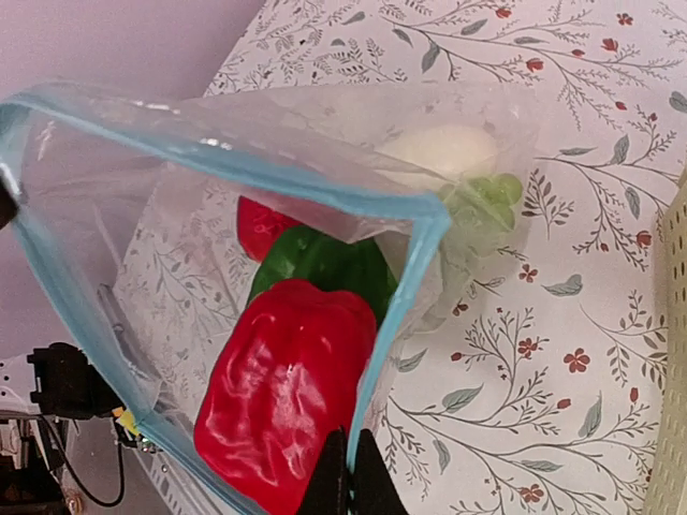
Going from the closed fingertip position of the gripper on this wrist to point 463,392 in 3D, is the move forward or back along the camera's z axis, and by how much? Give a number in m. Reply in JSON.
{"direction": "forward", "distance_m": 0.139}

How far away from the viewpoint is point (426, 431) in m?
0.238

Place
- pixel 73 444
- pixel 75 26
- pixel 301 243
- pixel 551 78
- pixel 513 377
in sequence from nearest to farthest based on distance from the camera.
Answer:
pixel 301 243 < pixel 513 377 < pixel 551 78 < pixel 75 26 < pixel 73 444

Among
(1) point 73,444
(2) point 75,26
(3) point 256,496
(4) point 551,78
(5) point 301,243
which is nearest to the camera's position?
(3) point 256,496

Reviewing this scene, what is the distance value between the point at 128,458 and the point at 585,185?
0.635 m

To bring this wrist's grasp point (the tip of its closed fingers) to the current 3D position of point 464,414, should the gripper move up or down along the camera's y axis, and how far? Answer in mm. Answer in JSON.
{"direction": "down", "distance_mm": 58}

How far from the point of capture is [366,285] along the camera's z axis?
0.514ft

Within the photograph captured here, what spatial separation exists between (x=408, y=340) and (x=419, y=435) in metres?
0.071

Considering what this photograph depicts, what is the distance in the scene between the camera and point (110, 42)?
39.1cm

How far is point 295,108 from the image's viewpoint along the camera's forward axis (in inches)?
14.26

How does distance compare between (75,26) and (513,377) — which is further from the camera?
(75,26)

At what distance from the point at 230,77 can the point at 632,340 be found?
1.802 feet

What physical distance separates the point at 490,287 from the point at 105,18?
0.583 metres

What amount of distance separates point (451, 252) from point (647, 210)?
5.76 inches

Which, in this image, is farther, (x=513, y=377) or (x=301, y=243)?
(x=513, y=377)

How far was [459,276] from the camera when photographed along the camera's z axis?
0.810 feet

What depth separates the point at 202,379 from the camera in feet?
1.124

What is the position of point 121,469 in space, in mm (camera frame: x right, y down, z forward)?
(-329, 316, 406)

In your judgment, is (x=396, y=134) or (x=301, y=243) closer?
(x=301, y=243)

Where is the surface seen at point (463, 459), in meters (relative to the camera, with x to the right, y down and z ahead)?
(0.082, 0.143, 0.219)

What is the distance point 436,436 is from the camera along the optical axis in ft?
0.766

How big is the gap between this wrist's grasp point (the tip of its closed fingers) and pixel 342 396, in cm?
1.6

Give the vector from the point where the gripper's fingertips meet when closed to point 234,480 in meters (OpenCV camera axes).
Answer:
(-0.040, 0.026, 0.014)

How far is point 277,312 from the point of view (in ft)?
0.383

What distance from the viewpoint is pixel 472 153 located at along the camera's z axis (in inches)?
10.04

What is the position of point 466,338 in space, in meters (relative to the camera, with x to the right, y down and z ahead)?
(0.084, 0.057, 0.240)

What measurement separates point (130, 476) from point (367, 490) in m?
0.551
